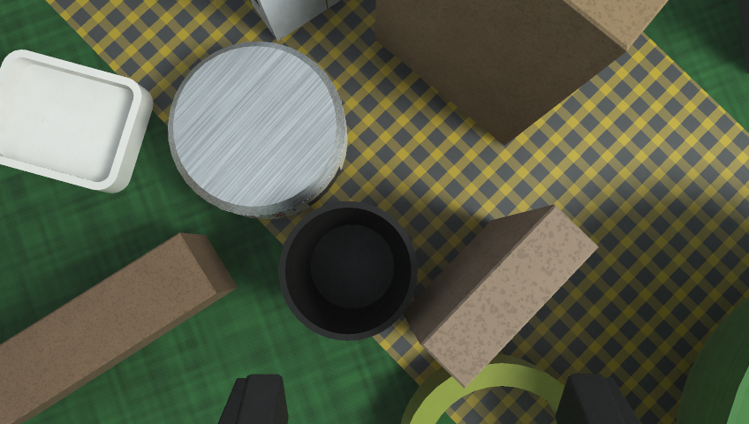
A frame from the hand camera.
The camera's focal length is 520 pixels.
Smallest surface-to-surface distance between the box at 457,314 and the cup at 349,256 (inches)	0.3
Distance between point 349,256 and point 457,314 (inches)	4.0
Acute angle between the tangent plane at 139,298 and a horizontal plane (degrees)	0
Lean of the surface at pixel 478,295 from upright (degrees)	89
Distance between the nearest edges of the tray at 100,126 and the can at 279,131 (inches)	0.9
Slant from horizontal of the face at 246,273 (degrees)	0
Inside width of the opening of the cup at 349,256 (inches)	2.1
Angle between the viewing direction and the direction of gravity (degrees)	4
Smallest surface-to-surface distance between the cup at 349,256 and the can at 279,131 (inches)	0.5
